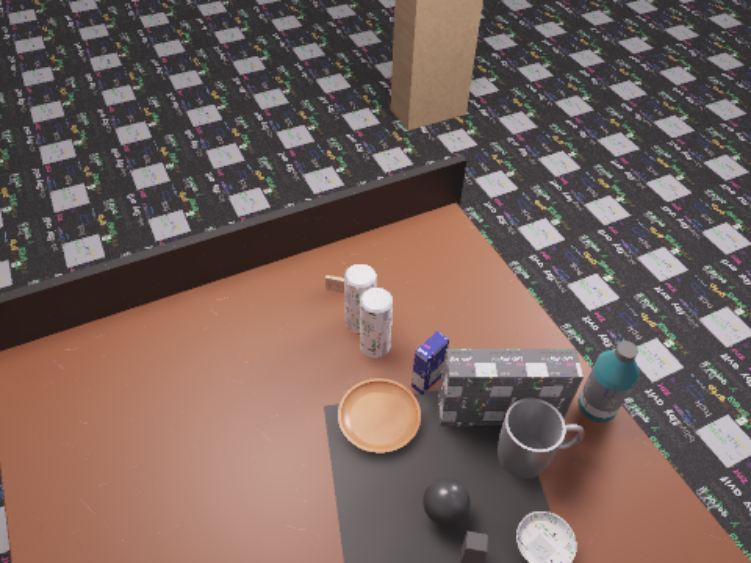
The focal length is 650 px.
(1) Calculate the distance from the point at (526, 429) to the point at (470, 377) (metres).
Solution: 0.163 m
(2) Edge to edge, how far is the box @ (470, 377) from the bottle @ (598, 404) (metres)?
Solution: 0.037 m
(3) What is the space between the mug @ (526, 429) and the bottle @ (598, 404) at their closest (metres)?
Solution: 0.067 m
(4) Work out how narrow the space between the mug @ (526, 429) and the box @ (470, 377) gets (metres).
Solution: 0.008 m
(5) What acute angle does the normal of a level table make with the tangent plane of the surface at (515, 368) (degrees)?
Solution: 90 deg
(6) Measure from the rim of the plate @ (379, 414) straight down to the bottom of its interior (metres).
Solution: 0.013 m
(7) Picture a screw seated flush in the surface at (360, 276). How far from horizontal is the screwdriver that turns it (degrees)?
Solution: 89 deg
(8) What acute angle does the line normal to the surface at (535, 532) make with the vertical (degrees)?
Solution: 1 deg
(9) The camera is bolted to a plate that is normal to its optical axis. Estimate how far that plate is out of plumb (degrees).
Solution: 49 deg
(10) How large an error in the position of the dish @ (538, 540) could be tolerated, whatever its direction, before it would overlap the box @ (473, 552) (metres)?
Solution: 0.048 m
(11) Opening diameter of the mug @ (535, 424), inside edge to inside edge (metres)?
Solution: 0.079 m
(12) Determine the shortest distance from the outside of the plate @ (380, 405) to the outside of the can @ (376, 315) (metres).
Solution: 0.048 m
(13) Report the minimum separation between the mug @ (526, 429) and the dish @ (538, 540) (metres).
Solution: 0.054 m
